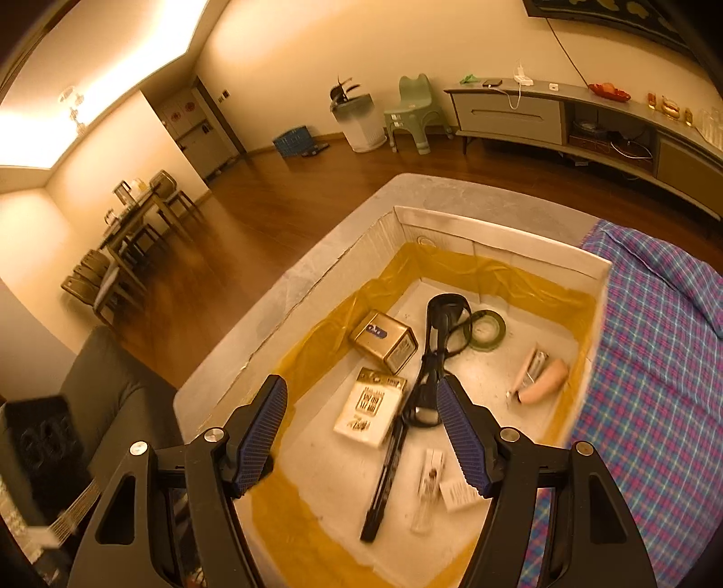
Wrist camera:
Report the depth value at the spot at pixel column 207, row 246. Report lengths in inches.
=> 81.3 inches
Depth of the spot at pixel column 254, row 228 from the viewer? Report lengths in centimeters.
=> 183.8 centimeters
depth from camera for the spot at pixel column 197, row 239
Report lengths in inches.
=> 91.7 inches
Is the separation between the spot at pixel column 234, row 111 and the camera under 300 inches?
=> Yes
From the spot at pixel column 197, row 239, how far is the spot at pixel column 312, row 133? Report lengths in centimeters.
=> 169.3 centimeters
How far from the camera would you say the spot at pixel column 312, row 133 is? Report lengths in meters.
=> 2.644 meters
